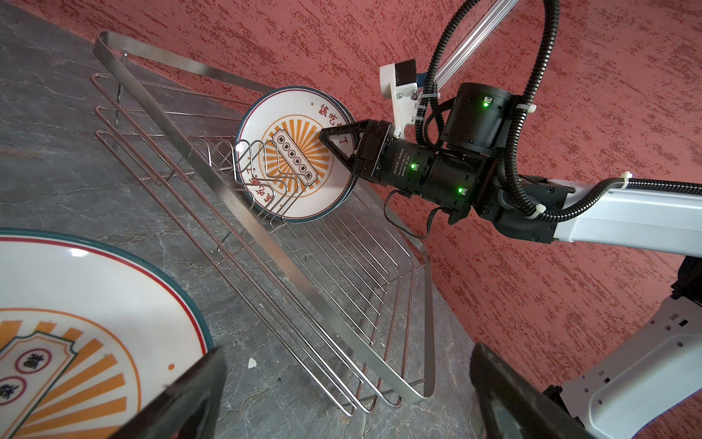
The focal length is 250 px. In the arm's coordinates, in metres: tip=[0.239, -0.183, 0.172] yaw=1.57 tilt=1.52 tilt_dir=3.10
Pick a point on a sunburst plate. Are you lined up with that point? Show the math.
Sunburst plate: at (76, 304)
Going straight down, the gripper lands: below the image
Offset right in the image ≈ -0.109 m
Offset up in the image ≈ 0.058 m
Image right, in the arm's axes = (cos(yaw), sin(yaw)) = (cos(1.57), sin(1.57)) = (0.001, 1.000)
Image up, in the arm's axes = (-sin(yaw), cos(yaw)) = (-1.000, 0.001)
Move = offset right · image right + offset up · image up = -0.109 · (0.001, 1.000) + 0.058 · (-1.000, 0.001) = (-0.058, -0.109) m
New position = tip + move = (0.239, -0.183) + (-0.058, -0.109) = (0.181, -0.292) m
Length of the move = √((-0.058)² + (-0.109)²) = 0.123 m
Lined up (within 0.02 m)? 0.123 ≥ 0.02, so no
